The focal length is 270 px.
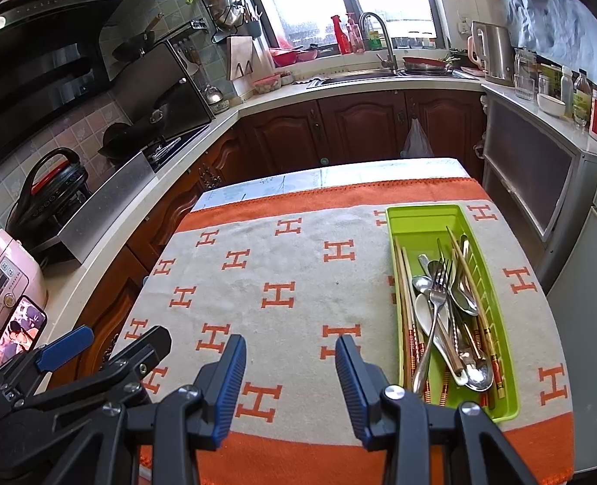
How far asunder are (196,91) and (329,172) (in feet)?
2.478

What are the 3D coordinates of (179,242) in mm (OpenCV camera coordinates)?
(-260, -5, 542)

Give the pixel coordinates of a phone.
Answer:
(21, 330)

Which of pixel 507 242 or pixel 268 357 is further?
pixel 507 242

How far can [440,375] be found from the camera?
0.221m

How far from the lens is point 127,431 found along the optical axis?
0.054 m

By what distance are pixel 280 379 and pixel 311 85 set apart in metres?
1.249

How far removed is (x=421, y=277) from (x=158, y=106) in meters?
0.911

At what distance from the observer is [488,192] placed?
969 millimetres

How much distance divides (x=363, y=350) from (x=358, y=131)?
101.0 cm

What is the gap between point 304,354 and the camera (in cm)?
28.7

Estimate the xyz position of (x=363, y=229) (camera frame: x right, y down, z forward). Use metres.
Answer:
(0.104, -0.023, 0.421)

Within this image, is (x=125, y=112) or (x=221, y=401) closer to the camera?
(x=221, y=401)

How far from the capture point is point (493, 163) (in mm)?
842

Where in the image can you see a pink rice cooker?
(3, 278)

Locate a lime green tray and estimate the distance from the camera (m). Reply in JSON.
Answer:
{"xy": [424, 217], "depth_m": 0.366}

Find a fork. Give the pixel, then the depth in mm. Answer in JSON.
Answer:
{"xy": [437, 295], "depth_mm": 277}

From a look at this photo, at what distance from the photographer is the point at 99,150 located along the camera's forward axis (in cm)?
73.1

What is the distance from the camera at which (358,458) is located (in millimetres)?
184

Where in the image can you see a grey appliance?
(528, 178)

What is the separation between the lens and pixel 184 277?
0.450 meters

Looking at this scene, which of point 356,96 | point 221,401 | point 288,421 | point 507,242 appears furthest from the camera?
point 356,96
